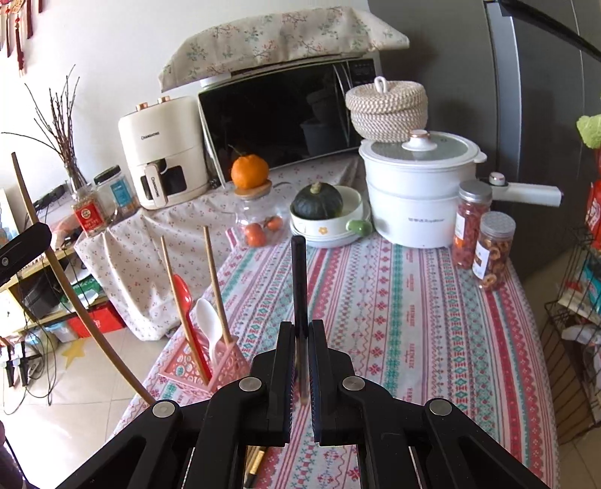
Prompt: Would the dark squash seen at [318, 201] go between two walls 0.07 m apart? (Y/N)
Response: N

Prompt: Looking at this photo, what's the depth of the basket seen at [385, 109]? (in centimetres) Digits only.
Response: 44

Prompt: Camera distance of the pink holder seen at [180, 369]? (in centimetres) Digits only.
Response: 30

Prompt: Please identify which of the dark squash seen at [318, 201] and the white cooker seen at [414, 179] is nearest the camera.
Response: white cooker

